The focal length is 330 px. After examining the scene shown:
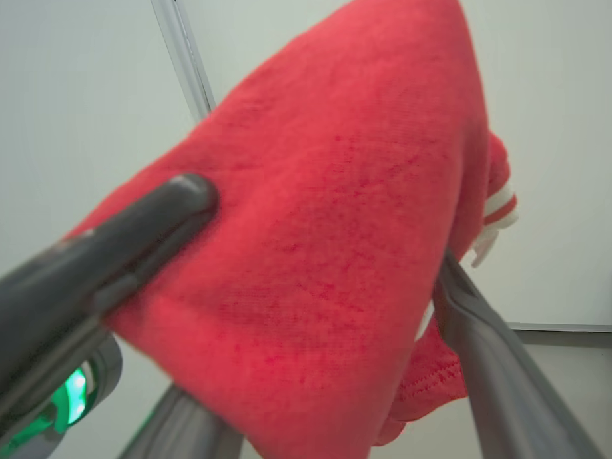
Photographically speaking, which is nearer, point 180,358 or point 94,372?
point 180,358

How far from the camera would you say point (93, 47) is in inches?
27.15

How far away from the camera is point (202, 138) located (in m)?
0.078

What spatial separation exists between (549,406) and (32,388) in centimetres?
9.5

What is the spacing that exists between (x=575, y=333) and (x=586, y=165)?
0.441 meters

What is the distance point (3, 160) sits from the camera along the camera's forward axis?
69.6 cm

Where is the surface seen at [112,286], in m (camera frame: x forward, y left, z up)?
(0.069, 0.038, -0.011)

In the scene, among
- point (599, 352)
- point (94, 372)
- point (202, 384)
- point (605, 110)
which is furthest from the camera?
point (599, 352)

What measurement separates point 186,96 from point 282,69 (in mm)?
856

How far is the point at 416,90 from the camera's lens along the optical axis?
66mm

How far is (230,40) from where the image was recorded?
0.839m

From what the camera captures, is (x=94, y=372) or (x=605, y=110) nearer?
(x=94, y=372)

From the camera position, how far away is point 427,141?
0.213 feet

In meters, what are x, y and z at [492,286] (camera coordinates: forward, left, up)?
(0.737, -0.449, -0.138)

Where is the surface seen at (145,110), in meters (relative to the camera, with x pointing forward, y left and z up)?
(0.756, 0.352, 0.264)

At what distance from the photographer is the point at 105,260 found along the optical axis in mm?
67

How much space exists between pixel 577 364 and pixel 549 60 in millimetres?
653

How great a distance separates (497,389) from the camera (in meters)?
0.057

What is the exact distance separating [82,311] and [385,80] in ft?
0.246

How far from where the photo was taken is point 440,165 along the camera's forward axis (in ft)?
0.216

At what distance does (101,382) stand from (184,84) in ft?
2.770

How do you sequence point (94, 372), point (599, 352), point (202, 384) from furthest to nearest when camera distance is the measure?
point (599, 352) > point (94, 372) > point (202, 384)

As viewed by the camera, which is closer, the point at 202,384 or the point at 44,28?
the point at 202,384
